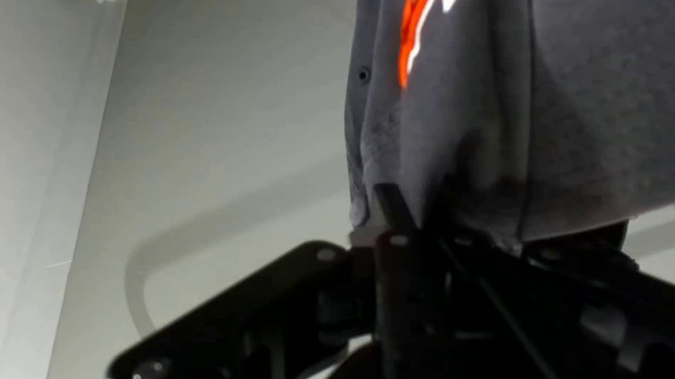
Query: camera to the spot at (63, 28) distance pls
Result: approx. 1268 millimeters
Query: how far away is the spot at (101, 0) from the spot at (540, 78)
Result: approx. 1625 millimeters
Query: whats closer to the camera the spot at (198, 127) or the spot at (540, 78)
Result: the spot at (540, 78)
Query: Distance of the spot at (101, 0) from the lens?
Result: approx. 1478 millimeters
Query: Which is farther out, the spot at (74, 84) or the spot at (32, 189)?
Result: the spot at (74, 84)
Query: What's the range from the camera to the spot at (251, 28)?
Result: approx. 1198 millimeters
